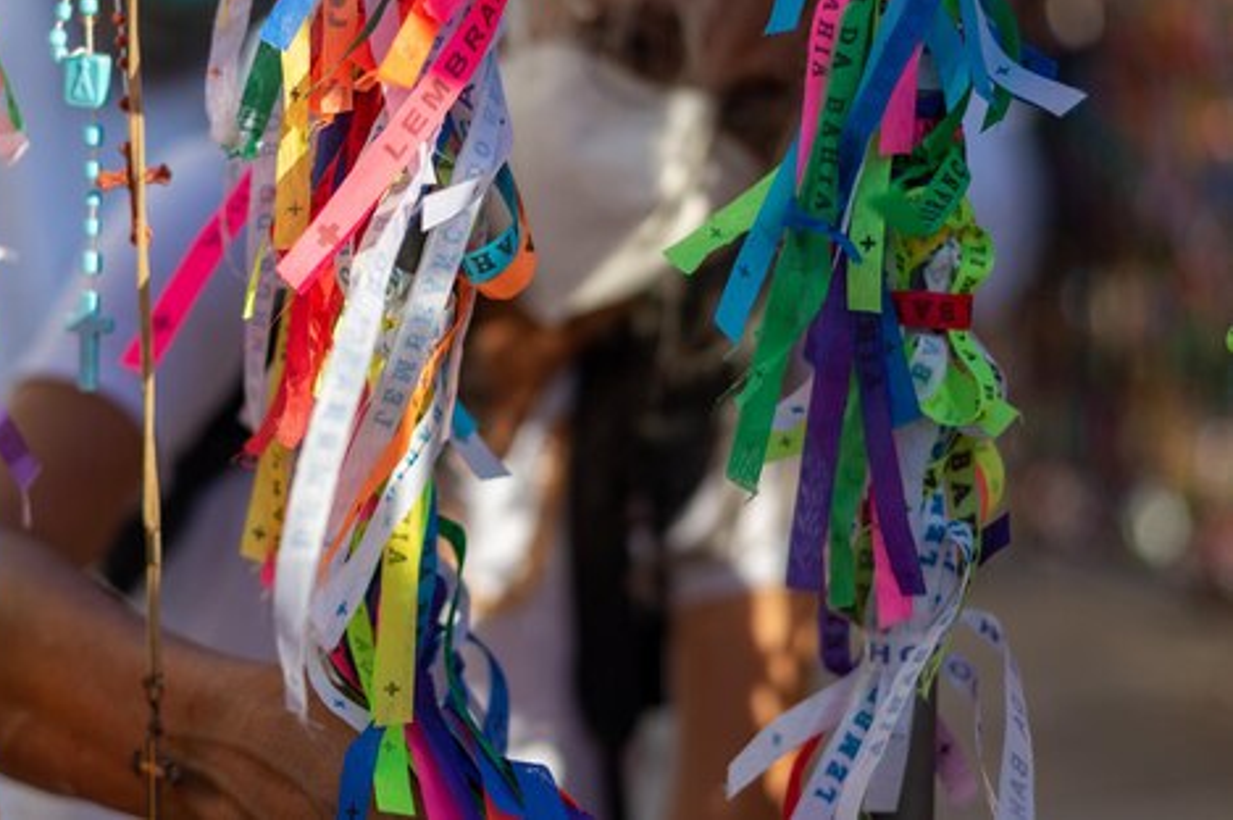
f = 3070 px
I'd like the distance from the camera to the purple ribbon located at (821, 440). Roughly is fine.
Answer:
4 feet
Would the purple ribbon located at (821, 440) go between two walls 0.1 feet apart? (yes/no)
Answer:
yes
